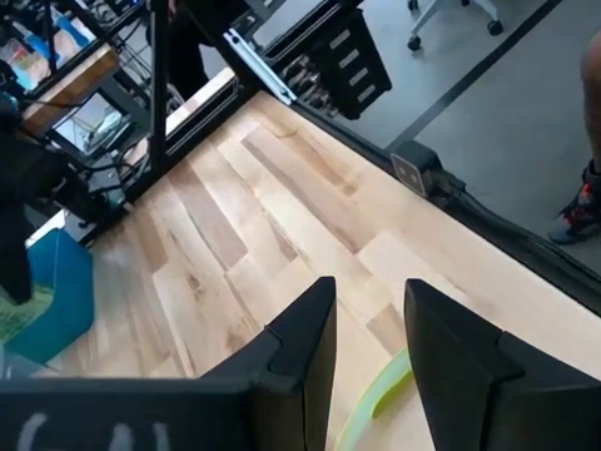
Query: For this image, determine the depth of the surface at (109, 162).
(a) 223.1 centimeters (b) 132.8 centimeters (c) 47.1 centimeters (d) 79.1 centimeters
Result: (d) 79.1 centimeters
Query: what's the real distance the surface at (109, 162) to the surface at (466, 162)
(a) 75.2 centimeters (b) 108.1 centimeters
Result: (b) 108.1 centimeters
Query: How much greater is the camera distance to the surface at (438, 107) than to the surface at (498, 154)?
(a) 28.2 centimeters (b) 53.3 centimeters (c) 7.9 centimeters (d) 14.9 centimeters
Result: (a) 28.2 centimeters
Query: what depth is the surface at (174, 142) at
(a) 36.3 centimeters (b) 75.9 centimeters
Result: (b) 75.9 centimeters
